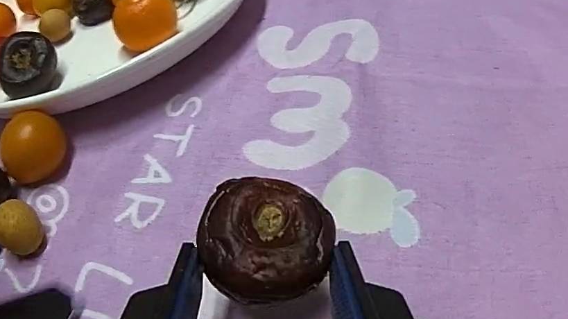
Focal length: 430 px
Query: Say whether the dark purple wrinkly fruit located at (265, 234) appears up or down from the orange located at (33, 140) in the image.
(A) up
(B) down
Result: B
Query: From where the camera sits, is the orange located at (33, 140) closer or farther than the dark purple wrinkly fruit located at (265, 234)?
(A) closer
(B) farther
Result: B
Query: which direction does the dark purple wrinkly fruit located at (265, 234) need to be dragged to reach the orange located at (33, 140), right or left?
(A) left
(B) right
Result: A
